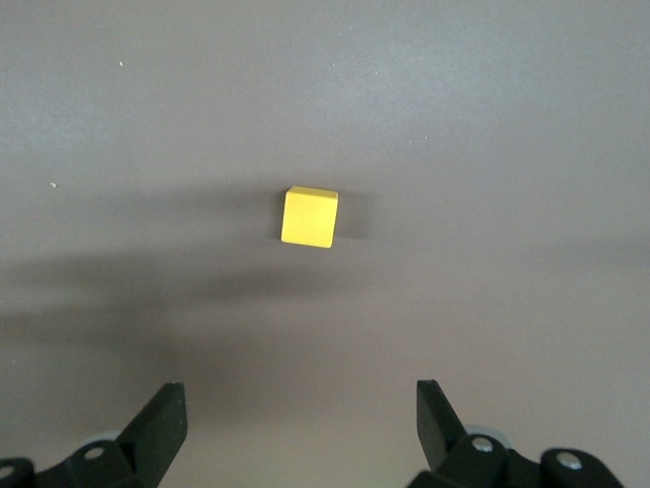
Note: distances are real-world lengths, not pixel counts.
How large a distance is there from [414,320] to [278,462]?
26.4 centimetres

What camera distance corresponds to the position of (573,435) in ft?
1.60

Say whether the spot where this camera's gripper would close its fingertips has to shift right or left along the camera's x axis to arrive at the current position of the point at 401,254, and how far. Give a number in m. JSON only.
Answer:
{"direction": "right", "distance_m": 0.092}

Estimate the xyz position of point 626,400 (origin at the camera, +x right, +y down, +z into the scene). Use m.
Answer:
(0.361, 0.187, 0.471)

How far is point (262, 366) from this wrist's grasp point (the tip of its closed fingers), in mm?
329

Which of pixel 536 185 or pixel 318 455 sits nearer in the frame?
pixel 536 185

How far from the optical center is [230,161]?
0.41 m

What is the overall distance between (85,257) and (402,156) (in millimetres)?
368

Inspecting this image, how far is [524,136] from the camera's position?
39.2 centimetres

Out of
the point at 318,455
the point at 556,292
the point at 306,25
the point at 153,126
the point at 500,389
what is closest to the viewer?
the point at 306,25

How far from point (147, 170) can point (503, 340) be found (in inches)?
17.27

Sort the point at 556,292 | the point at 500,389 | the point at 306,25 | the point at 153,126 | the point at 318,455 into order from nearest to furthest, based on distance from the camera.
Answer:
the point at 306,25 → the point at 153,126 → the point at 556,292 → the point at 500,389 → the point at 318,455

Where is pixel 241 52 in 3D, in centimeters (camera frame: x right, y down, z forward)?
(-8.4, -18.7, 37.9)

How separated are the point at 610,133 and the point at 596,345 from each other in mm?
238

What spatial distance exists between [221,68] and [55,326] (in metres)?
0.36

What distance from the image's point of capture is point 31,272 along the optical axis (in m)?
0.45

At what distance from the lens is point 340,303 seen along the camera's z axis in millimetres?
448

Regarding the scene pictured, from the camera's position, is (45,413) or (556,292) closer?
(556,292)

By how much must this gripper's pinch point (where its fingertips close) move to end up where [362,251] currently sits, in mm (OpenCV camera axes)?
(49, -53, 267)

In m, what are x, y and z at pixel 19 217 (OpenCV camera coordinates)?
(-0.340, -0.032, 0.430)

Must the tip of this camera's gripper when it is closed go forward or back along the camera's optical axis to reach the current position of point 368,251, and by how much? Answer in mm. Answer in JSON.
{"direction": "forward", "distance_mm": 267}

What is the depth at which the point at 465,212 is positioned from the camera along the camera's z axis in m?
0.41

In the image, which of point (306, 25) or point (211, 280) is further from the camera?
point (211, 280)

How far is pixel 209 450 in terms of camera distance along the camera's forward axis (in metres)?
0.51

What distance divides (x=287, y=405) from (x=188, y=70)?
1.295ft

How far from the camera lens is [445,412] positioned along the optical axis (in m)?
0.12

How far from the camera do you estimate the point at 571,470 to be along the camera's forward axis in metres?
0.09
